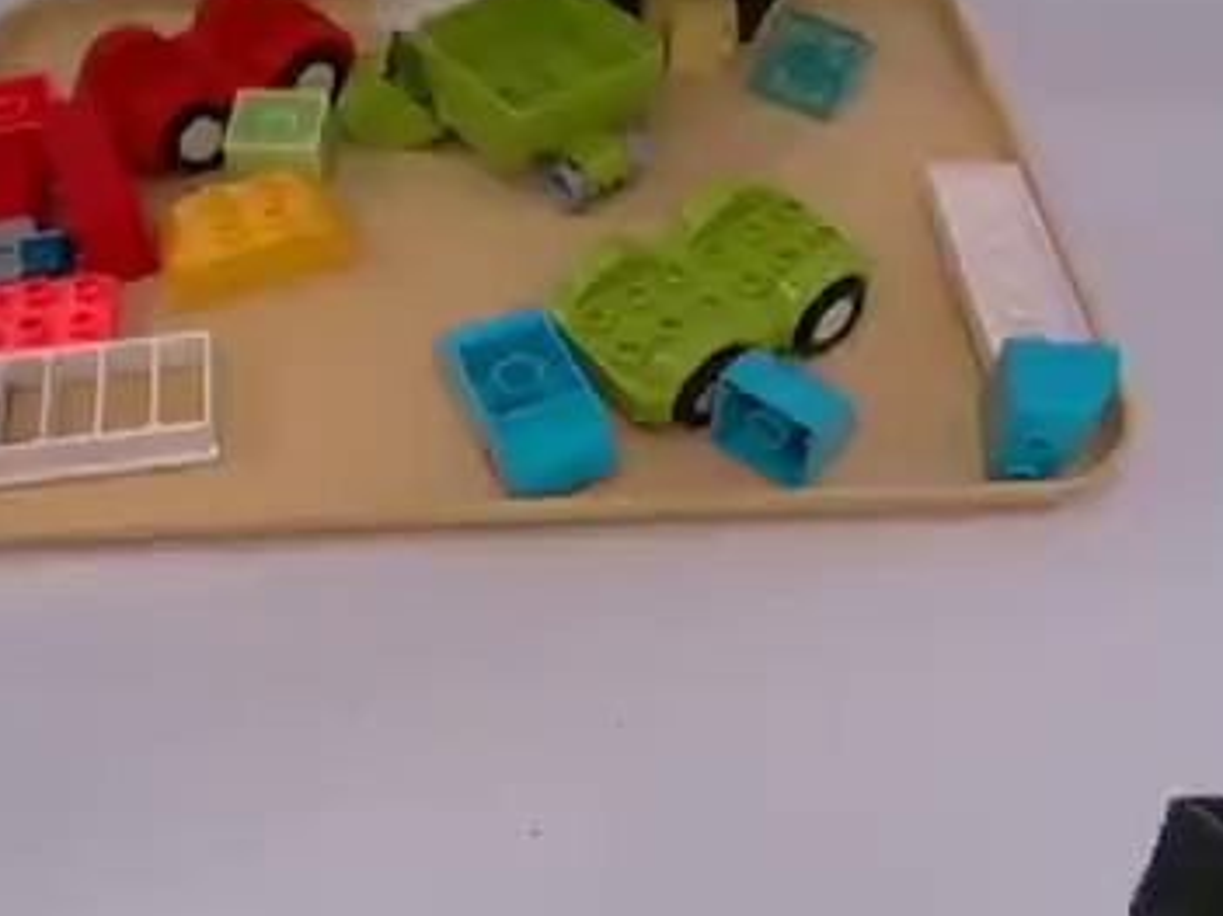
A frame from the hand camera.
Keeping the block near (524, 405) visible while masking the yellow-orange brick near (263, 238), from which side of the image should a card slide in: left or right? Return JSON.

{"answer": "left"}

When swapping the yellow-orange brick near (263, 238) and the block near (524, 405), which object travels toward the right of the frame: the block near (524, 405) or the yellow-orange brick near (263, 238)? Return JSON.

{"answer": "the yellow-orange brick"}

